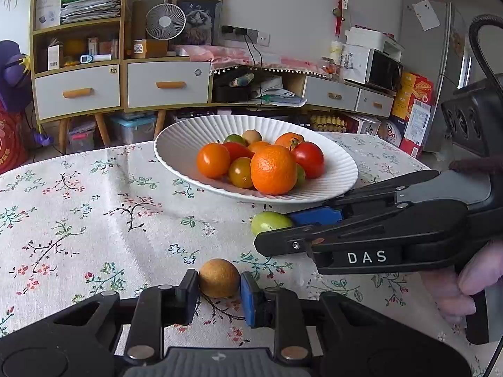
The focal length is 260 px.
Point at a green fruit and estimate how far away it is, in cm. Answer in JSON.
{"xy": [266, 222], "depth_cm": 18.7}
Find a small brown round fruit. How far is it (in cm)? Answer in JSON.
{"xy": [219, 277], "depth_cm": 15.0}
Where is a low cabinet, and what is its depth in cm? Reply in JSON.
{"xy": [331, 89], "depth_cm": 123.6}
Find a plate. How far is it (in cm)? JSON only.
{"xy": [337, 173], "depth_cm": 23.4}
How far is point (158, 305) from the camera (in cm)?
9.2
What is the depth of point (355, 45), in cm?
122.0
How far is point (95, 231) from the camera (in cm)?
19.1
